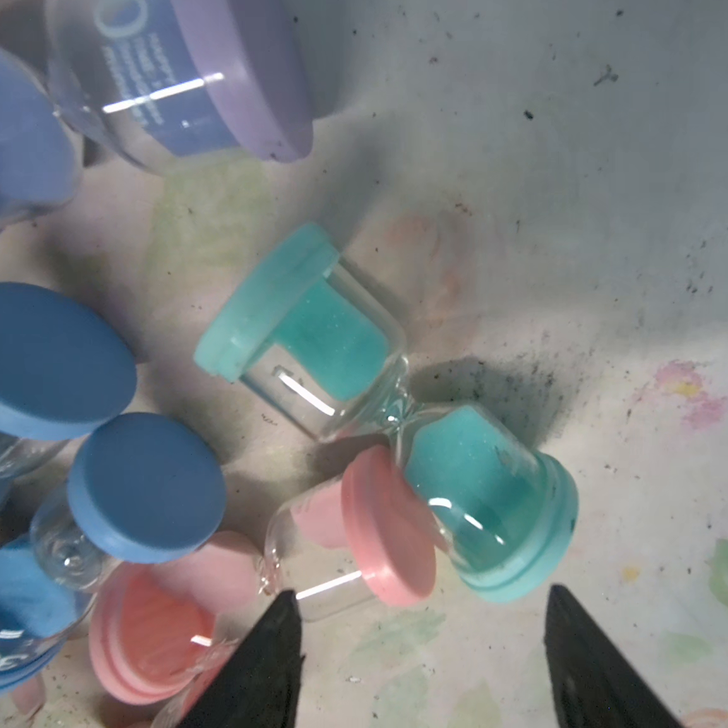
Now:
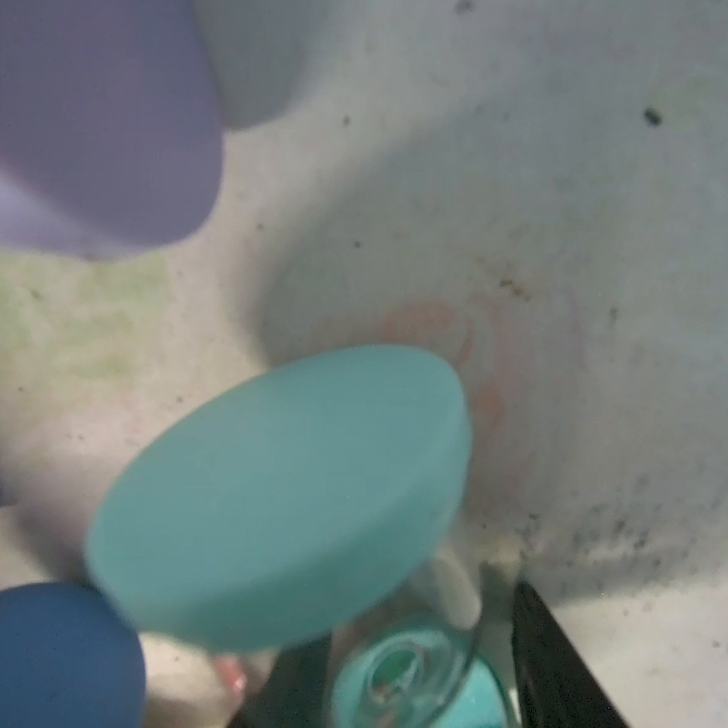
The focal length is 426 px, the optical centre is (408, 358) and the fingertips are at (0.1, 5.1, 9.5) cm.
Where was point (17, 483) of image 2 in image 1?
[153, 342]
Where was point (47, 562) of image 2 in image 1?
[161, 406]
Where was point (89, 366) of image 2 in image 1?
[214, 258]
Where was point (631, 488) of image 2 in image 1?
[539, 340]
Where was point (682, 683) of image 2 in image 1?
[589, 502]
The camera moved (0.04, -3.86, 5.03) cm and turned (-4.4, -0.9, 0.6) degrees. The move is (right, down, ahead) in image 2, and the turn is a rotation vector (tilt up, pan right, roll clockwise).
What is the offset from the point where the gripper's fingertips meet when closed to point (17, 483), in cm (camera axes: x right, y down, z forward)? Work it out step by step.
Match in image 1: (153, 342)
Lens distortion: small
With the camera's turn undone = (153, 342) rotated by (4.4, 0.9, -0.6) degrees = (160, 312)
Parallax in y = 312 − 483 = -171 px
Pixels from centre = 312 − 358 = -46 px
Depth = (focal length × move down − pixels from centre × move ahead) ÷ parallax = (426 × (-3.86) − (-46) × 5.03) ÷ (-171) = (-1644.36 − (-231.38)) ÷ (-171) = -1412.98 ÷ (-171) = 8.3 cm
Right of the camera = (x − centre x) × depth ÷ focal length = (17 − 408) × 8.3 ÷ 426 = -7.6 cm
Down from the camera = (y − centre y) × depth ÷ focal length = (483 − 358) × 8.3 ÷ 426 = 2.4 cm
Offset = (right, down, depth) − fingertips = (-7.6, 2.4, 8.3) − (0.1, 5.1, 9.5) = (-7.7, -2.7, -1.2) cm
Between the fingers? no
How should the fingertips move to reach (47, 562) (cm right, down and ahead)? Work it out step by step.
Match in image 1: (161, 406)
Lens distortion: small
With the camera's turn undone = (161, 406) rotated by (4.4, 0.9, -0.6) degrees = (172, 375)
Parallax in y = 375 − 562 = -187 px
Pixels from centre = 375 − 358 = 17 px
Depth = (focal length × move down − pixels from centre × move ahead) ÷ parallax = (426 × (-3.86) − 17 × 5.03) ÷ (-187) = (-1644.36 − 85.51) ÷ (-187) = -1729.87 ÷ (-187) = 9.3 cm
Right of the camera ≈ -7.9 cm
Down from the camera ≈ 4.1 cm
Offset = (right, down, depth) − fingertips = (-7.9, 4.1, 9.3) − (0.1, 5.1, 9.5) = (-8.0, -1.0, -0.2) cm
Between the fingers? no
